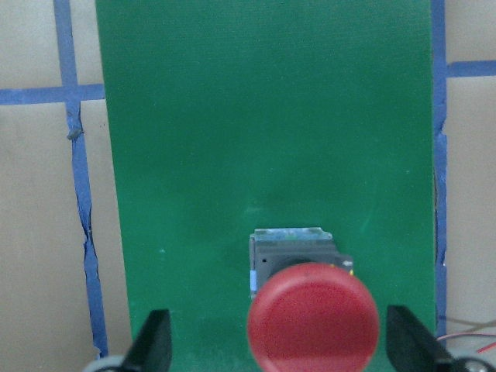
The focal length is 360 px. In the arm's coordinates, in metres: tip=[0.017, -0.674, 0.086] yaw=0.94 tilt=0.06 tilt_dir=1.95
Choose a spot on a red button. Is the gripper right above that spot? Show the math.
Red button: at (314, 318)
Where the gripper would land: (276, 315)
Gap right in the image ~ 0.010 m
Gap up in the image ~ 0.013 m
Image right, in the arm's axes = (cos(yaw), sin(yaw)) = (cos(0.94), sin(0.94)) = (0.590, 0.808)
Image up, in the arm's axes = (-sin(yaw), cos(yaw)) = (-0.808, 0.590)
Move = gap right * image right + gap up * image up = 0.010 * (0.590, 0.808) + 0.013 * (-0.808, 0.590) = (-0.005, 0.016) m
Target = tip + move = (0.017, -0.674) + (-0.005, 0.016) = (0.012, -0.658) m
Length of the move = sqrt((-0.005)**2 + 0.016**2) = 0.017 m
Lined up (within 0.02 m)? 0.017 < 0.02, so yes
